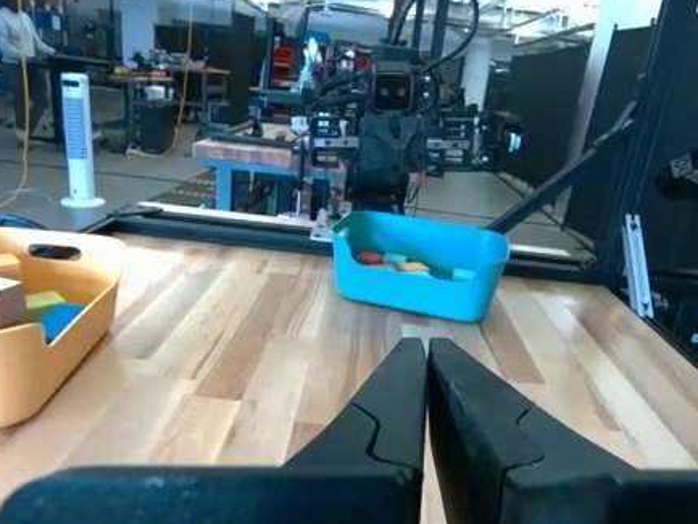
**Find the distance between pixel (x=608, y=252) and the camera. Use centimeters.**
Maybe 74.3 centimeters.

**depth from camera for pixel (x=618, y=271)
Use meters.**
Depth: 0.745 meters.

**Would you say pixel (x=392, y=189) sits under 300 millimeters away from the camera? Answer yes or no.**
no

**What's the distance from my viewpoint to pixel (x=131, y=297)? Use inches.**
22.8 inches or so.

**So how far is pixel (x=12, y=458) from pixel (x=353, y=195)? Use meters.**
Estimated: 0.514 meters.

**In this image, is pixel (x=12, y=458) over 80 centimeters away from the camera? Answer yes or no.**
no

